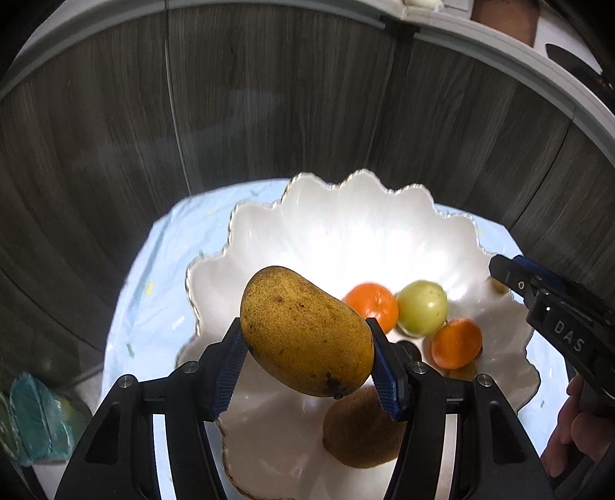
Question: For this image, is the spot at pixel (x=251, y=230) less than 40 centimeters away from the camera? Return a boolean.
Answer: True

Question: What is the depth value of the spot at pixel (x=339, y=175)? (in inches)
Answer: Approx. 21.5 inches.

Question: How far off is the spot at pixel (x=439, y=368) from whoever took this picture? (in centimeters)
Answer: Approx. 16.4 centimeters.

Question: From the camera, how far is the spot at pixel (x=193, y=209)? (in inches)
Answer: Approx. 10.1 inches.

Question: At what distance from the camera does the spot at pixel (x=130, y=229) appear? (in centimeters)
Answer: Approx. 30.4 centimeters.

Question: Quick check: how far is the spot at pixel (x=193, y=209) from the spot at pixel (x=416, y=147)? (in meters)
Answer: Approx. 0.456 meters.

